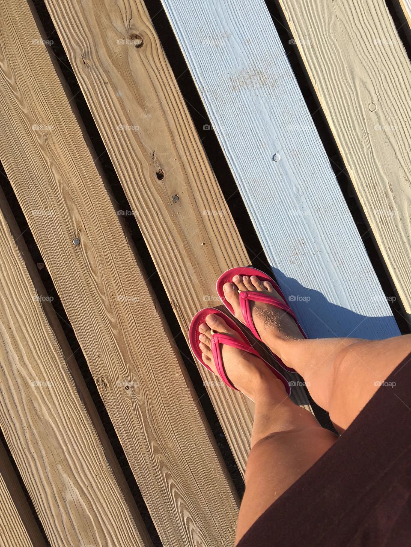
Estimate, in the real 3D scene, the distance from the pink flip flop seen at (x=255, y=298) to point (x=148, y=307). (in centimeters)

Approximately 20.3 cm

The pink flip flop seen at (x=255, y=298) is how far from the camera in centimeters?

Approximately 89.0 cm

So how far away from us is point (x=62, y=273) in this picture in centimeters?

Approximately 89.3 cm

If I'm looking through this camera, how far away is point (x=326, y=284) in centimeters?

Approximately 87.5 cm

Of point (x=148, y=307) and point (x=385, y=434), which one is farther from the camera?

Point (x=148, y=307)

